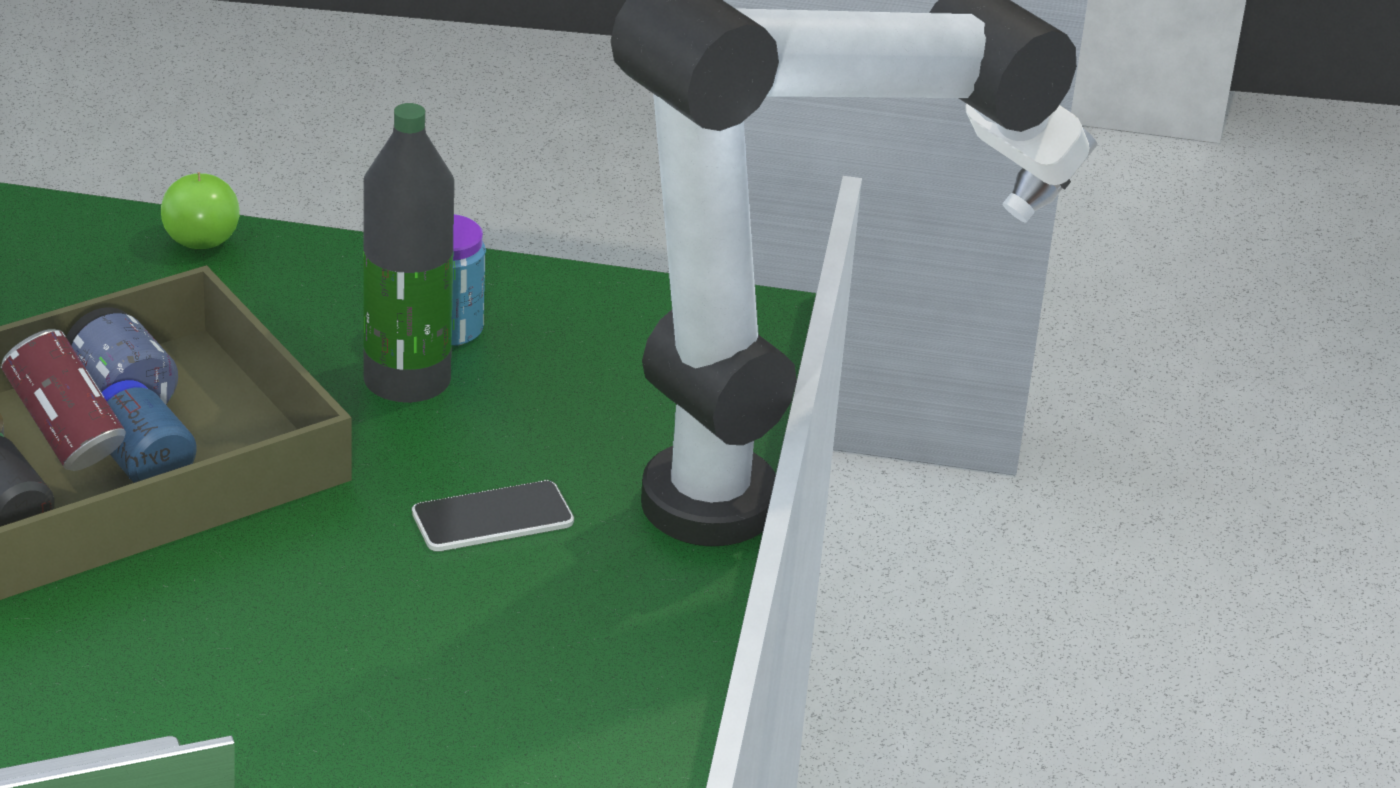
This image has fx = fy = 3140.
distance camera to the bottle near <408, 264>: 3.04 m
distance camera to the phone near <492, 515>: 2.98 m
distance camera to point <911, 243>: 4.26 m
